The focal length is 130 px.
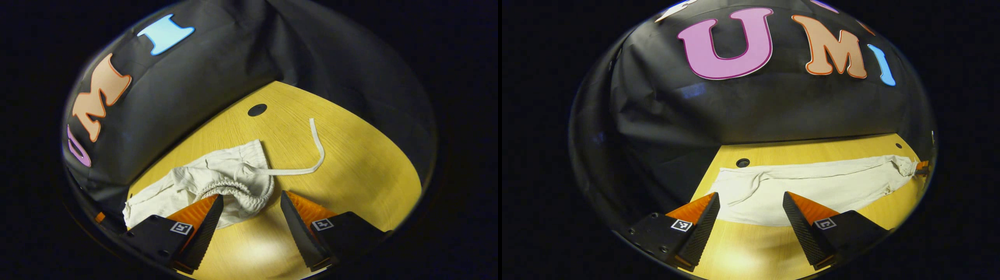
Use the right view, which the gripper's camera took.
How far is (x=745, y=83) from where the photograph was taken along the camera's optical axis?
0.361 m

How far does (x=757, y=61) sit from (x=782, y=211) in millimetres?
479

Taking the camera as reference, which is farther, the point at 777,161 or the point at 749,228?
the point at 777,161

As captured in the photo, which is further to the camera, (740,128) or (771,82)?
(740,128)

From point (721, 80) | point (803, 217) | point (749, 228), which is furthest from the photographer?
point (721, 80)

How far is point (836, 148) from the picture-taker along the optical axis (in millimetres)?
430

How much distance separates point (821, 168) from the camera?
34.6cm

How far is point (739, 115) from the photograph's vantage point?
448mm

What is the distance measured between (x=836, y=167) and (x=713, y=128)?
493 mm

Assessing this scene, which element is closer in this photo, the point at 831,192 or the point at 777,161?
the point at 831,192

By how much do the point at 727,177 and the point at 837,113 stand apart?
19.79 inches

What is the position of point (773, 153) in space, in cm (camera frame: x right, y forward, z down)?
(8.6, 48.2, 4.8)

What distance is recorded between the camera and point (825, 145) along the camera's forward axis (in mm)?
457

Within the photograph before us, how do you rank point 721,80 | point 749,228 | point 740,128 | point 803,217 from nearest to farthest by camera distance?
point 803,217 → point 749,228 → point 721,80 → point 740,128

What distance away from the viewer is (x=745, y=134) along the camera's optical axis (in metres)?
0.504

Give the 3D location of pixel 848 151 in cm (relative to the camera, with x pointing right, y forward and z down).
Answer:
(39.8, 39.4, 4.4)

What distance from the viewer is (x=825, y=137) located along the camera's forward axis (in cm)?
47.8

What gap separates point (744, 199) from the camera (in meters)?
0.314

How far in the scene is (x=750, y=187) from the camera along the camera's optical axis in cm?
34.8

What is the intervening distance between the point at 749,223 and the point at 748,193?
0.101m

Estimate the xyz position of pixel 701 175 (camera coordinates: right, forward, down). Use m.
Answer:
(-0.249, 0.562, 0.190)

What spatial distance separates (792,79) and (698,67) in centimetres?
31.3

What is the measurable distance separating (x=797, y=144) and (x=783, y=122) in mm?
127
